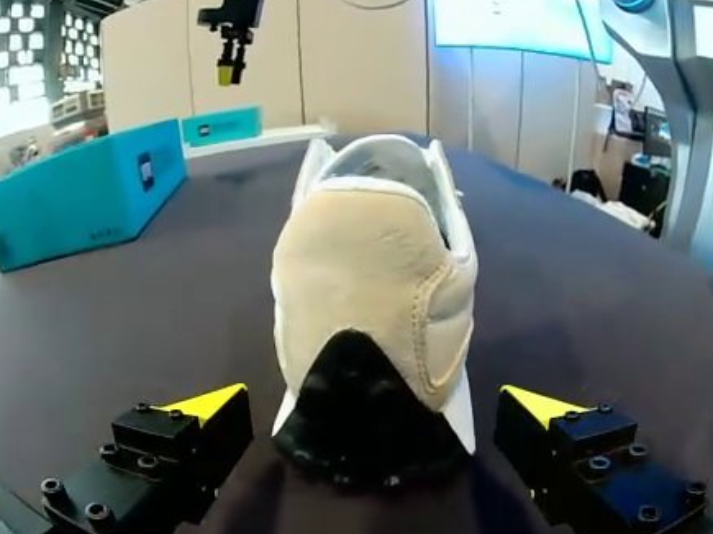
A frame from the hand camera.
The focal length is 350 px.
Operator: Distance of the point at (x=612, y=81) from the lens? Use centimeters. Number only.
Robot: 211.4
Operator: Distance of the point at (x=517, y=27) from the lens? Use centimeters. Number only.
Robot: 141.4
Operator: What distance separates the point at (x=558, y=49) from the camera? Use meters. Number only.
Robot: 1.369
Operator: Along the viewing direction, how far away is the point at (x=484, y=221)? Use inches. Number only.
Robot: 14.7
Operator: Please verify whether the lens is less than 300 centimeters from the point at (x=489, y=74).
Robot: yes
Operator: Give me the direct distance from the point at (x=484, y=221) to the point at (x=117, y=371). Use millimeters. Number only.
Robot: 382
